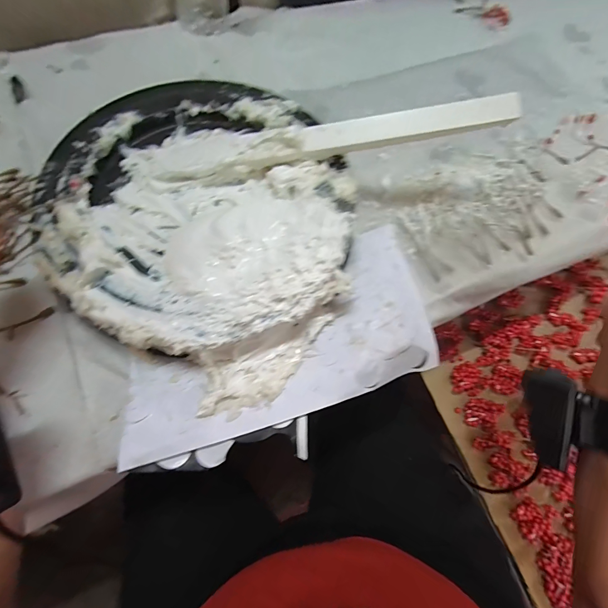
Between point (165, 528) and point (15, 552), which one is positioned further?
point (165, 528)

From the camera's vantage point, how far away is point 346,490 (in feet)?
1.359

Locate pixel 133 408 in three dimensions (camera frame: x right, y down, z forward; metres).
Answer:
(-0.130, 0.080, 0.250)

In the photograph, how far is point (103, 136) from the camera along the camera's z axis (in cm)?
30.9

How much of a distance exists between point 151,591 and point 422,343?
409 millimetres

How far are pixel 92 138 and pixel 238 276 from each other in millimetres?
199

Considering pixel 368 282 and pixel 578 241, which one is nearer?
pixel 368 282

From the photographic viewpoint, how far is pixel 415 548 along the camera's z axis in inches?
14.58

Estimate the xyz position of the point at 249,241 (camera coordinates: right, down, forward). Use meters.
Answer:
(-0.046, -0.053, 0.279)

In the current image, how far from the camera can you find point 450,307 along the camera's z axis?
331 mm

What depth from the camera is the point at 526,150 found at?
0.402 meters

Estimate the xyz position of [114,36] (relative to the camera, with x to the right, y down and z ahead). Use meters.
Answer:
(-0.239, -0.338, 0.420)

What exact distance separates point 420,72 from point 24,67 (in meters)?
0.486

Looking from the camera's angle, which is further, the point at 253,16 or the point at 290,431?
the point at 253,16

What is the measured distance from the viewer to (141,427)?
0.247 metres

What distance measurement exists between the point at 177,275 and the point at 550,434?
314 millimetres

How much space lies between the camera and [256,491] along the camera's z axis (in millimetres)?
431

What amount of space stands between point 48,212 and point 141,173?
0.085 meters

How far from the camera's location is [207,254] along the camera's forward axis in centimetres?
27.0

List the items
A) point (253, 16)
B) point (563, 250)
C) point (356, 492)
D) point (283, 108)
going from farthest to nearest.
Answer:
point (253, 16) → point (356, 492) → point (563, 250) → point (283, 108)

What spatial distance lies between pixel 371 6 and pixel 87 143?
0.481 m

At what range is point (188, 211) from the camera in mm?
306

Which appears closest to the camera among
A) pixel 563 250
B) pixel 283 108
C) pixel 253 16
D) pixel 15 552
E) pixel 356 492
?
pixel 15 552
